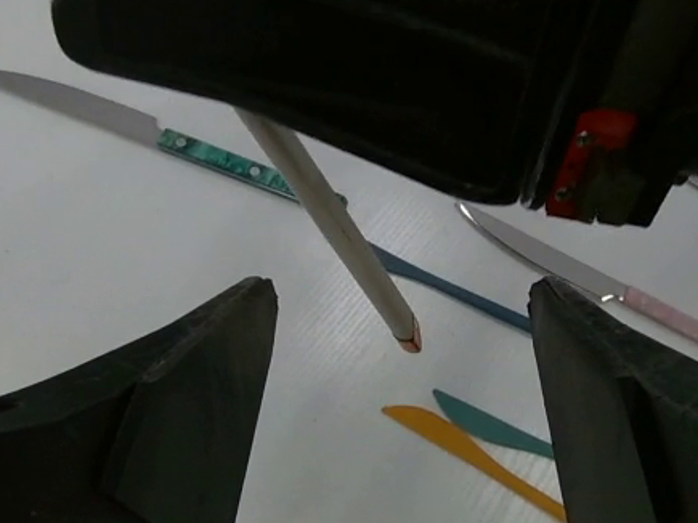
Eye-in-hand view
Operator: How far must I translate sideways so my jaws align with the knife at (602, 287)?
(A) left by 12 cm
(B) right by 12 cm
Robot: (B) right by 12 cm
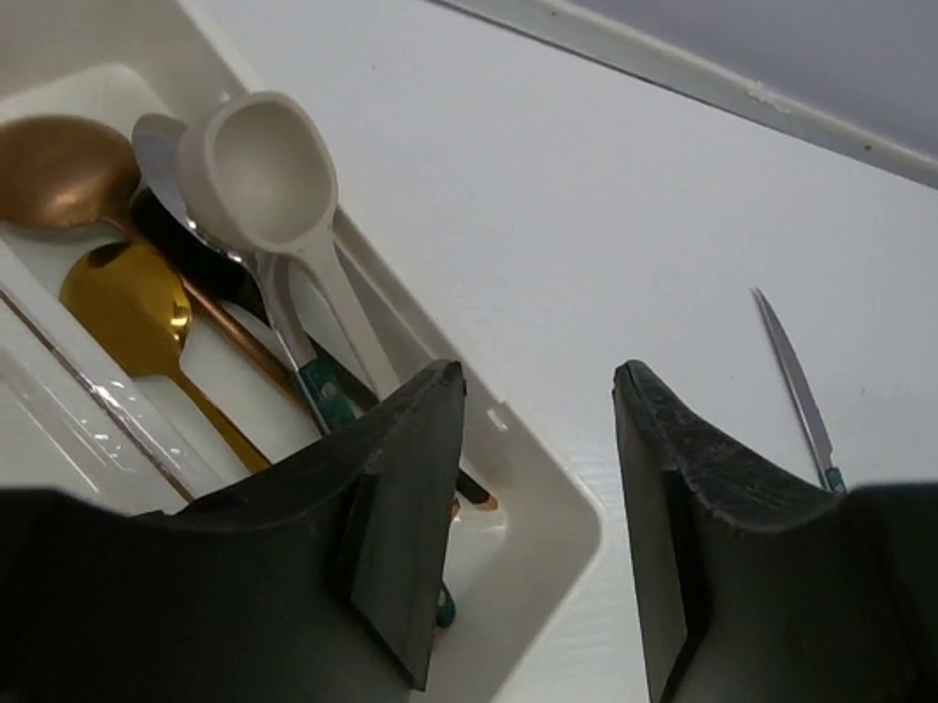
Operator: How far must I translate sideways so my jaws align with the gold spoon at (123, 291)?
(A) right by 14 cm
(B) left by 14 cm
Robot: (B) left by 14 cm
